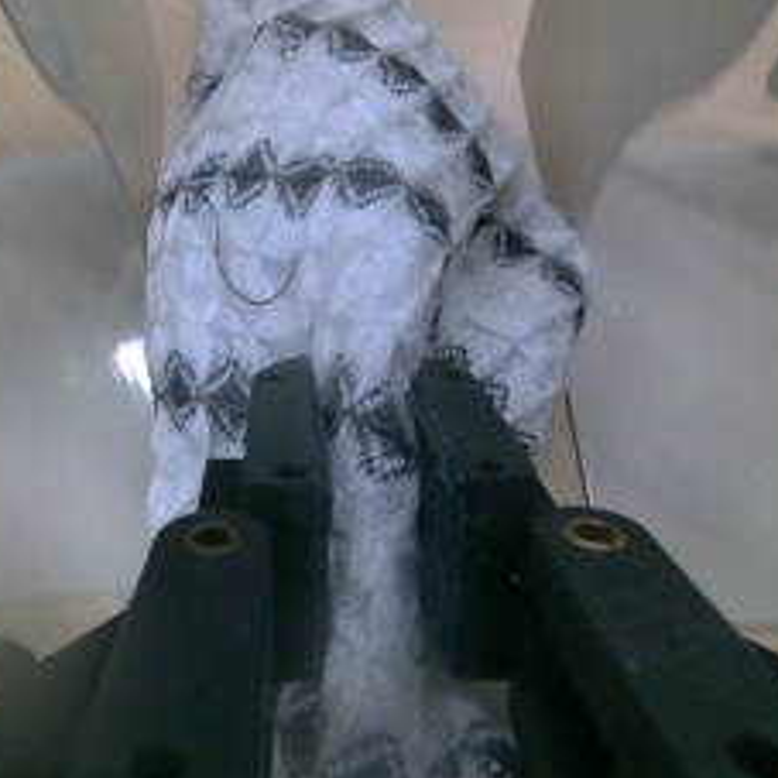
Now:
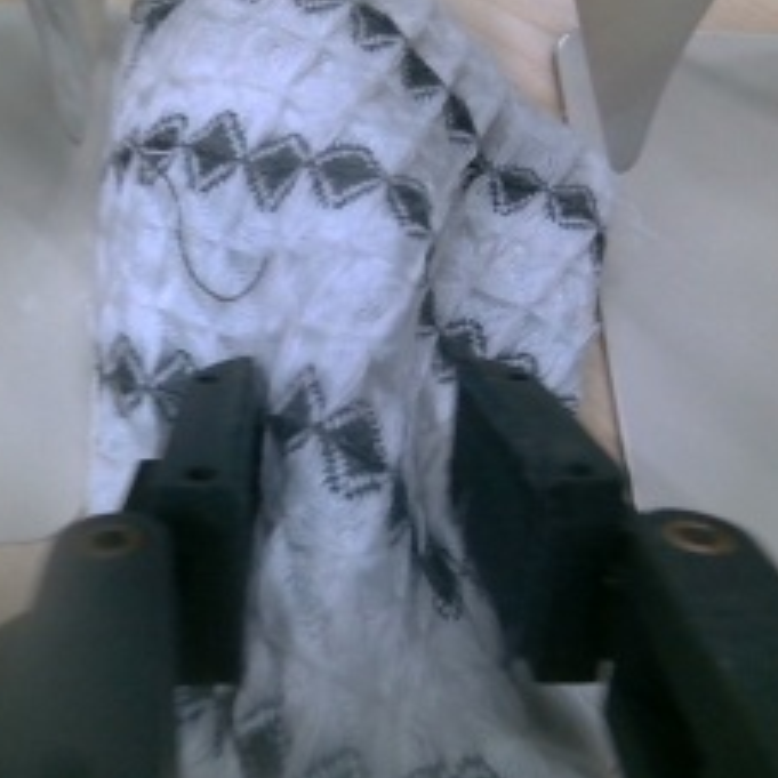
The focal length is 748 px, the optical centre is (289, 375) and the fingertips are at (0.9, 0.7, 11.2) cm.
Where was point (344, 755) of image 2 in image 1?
[380, 740]
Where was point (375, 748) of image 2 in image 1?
[409, 734]
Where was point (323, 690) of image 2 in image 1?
[361, 670]
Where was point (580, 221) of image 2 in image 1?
[569, 288]
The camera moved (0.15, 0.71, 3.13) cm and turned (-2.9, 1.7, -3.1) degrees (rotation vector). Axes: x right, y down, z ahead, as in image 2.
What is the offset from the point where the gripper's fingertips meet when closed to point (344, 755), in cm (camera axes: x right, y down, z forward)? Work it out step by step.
Match in image 1: (380, 740)
Lens distortion: small
Without the rotation = (380, 740) rotated by (2.9, -1.7, 3.1) degrees = (337, 697)
Shift in y = 697 − 755 = -58 px
Pixels from centre = 697 − 375 = 322 px
Depth = (focal length × move down − pixels from centre × move ahead) / shift = (748 × 0.71 − 322 × 3.13) / (-58) = (531.08 − 1007.86) / (-58) = -476.78 / (-58) = 8.2 cm
Right of the camera = (x − centre x) × depth / focal length = (344 − 289) × 8.2 / 748 = 0.6 cm
Down from the camera = (y − centre y) × depth / focal length = (755 − 375) × 8.2 / 748 = 4.2 cm
Offset = (right, down, depth) − fingertips = (0.6, 4.2, 8.2) − (0.9, 0.7, 11.2) = (-0.3, 3.5, -3.0) cm
Would the fingertips close on that exact spot? no
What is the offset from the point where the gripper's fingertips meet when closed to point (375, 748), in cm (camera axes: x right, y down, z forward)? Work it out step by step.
Match in image 1: (409, 734)
Lens distortion: small
Without the rotation = (409, 734) rotated by (2.9, -1.7, 3.1) degrees = (366, 692)
Shift in y = 692 − 748 = -56 px
Pixels from centre = 692 − 375 = 317 px
Depth = (focal length × move down − pixels from centre × move ahead) / shift = (748 × 0.71 − 317 × 3.13) / (-56) = (531.08 − 992.21) / (-56) = -461.13 / (-56) = 8.2 cm
Right of the camera = (x − centre x) × depth / focal length = (375 − 289) × 8.2 / 748 = 0.9 cm
Down from the camera = (y − centre y) × depth / focal length = (748 − 375) × 8.2 / 748 = 4.1 cm
Offset = (right, down, depth) − fingertips = (0.9, 4.1, 8.2) − (0.9, 0.7, 11.2) = (0.0, 3.4, -3.0) cm
Would the fingertips close on that exact spot? no
